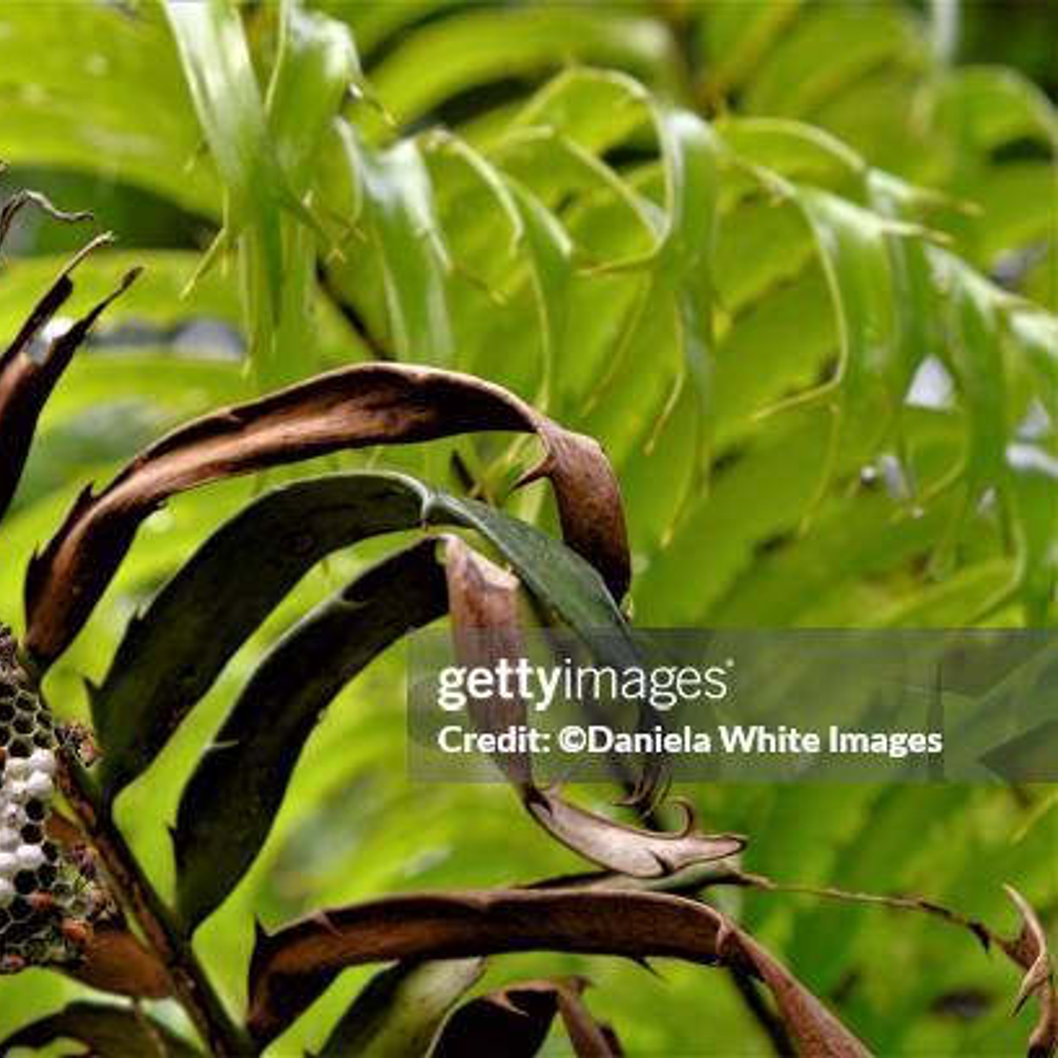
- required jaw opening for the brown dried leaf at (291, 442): 15 millimeters.
